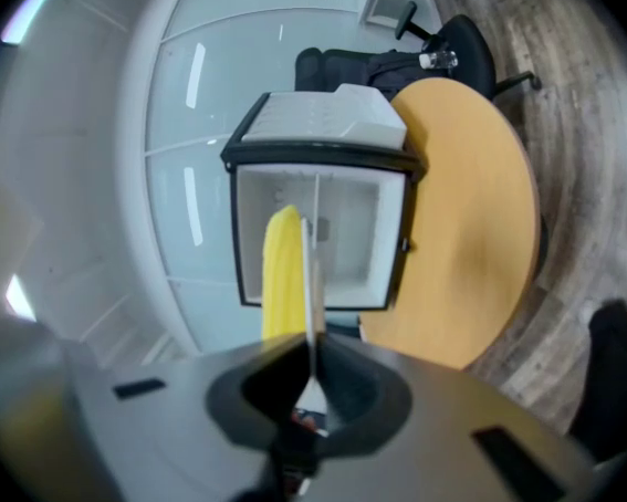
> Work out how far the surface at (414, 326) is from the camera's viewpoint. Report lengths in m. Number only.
0.361
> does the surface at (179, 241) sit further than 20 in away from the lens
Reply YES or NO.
YES
